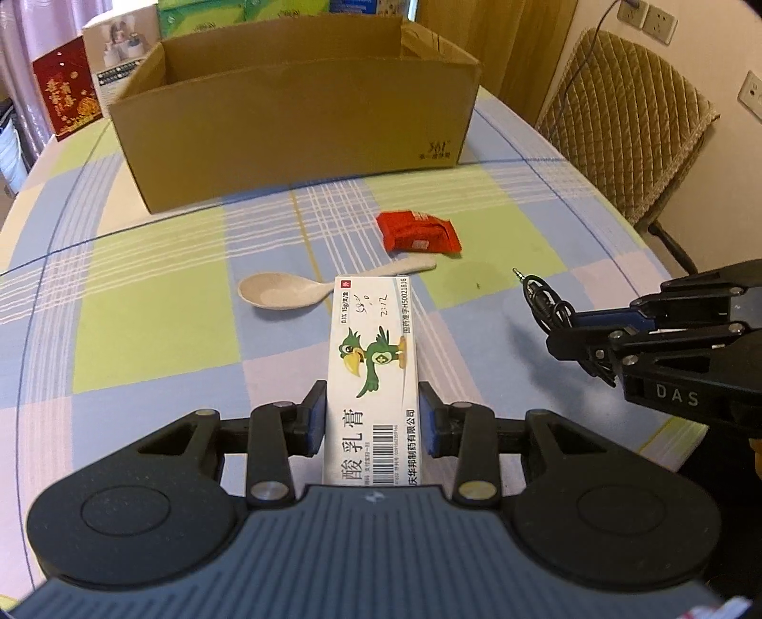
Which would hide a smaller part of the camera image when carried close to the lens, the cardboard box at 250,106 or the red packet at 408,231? the red packet
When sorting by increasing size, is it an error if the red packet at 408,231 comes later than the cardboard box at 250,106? yes
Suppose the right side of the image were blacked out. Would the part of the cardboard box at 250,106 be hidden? no
